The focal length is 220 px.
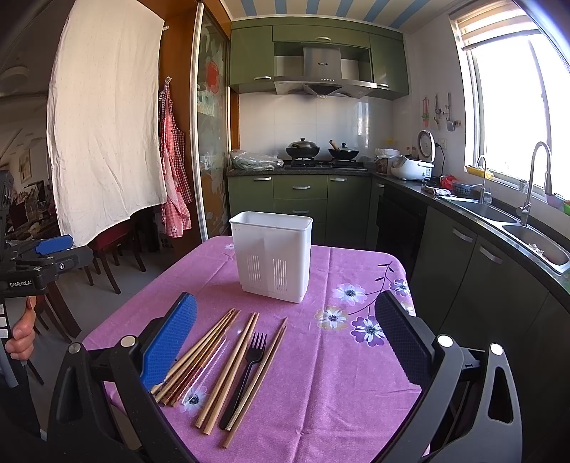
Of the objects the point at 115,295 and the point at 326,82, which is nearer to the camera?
the point at 115,295

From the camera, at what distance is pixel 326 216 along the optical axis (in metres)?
1.945

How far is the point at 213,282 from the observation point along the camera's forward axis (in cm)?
47.9

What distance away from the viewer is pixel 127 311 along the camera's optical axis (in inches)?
14.26

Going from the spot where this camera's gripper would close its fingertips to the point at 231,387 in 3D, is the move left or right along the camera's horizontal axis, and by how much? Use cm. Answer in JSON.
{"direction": "left", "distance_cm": 7.2}

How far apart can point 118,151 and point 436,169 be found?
2218 millimetres

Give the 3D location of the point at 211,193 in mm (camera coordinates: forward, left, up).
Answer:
(1566, 533, 314)

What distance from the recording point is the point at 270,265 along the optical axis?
39.3 centimetres

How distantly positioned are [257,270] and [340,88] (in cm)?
201.4

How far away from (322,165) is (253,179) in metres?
0.652

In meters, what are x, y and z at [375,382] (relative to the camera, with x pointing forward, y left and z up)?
(0.238, -0.130, -0.207)

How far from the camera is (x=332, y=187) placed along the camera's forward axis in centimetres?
183.0

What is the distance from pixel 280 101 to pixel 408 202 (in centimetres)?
167.8

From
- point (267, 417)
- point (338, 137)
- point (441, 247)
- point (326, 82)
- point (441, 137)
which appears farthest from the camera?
point (338, 137)

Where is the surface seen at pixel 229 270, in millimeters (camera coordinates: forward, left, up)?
(529, 133, -87)

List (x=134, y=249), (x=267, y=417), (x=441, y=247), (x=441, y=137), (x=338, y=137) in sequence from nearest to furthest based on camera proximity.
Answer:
(x=267, y=417) → (x=441, y=247) → (x=441, y=137) → (x=134, y=249) → (x=338, y=137)

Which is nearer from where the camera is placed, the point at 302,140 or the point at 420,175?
the point at 420,175

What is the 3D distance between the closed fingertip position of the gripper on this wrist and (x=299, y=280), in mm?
264

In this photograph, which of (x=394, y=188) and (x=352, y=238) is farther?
(x=352, y=238)

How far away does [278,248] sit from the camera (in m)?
0.371

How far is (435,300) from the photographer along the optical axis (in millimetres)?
869

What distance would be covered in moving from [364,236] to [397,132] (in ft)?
4.009

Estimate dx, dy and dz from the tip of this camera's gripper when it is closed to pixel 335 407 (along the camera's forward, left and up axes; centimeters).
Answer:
(8.1, -6.6, -18.5)

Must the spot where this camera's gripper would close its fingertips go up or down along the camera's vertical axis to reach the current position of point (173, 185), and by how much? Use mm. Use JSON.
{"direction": "up", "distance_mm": 341}

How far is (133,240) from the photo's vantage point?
1.691 metres

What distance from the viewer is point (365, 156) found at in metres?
2.190

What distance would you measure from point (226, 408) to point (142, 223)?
239.1 centimetres
